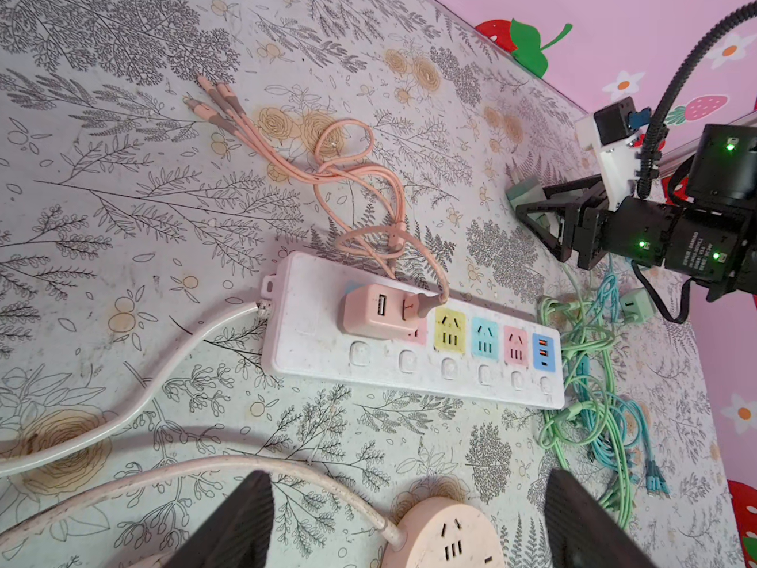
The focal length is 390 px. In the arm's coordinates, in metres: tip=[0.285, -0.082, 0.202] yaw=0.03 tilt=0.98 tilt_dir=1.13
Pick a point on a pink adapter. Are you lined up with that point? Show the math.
Pink adapter: pixel (374, 313)
Spot straight below the gripper: (245, 458)
Gap right in the image ≈ 0.053 m
Gap up in the image ≈ 0.076 m
Image right, in the arm's axes = (cos(yaw), sin(yaw)) = (cos(0.03), sin(0.03)) = (1.000, 0.030)
Image up, in the arm's axes = (-sin(yaw), cos(yaw)) = (-0.030, 1.000)
Move = gap right · image right + gap up · image up = 0.053 · (1.000, 0.030) + 0.076 · (-0.030, 1.000) = (0.051, 0.078) m
Goal = tip + move = (0.285, -0.082) + (0.051, 0.078) = (0.336, -0.004) m
Length of the move = √(0.051² + 0.078²) = 0.093 m
Lined up (within 0.02 m)? 0.093 ≥ 0.02, so no
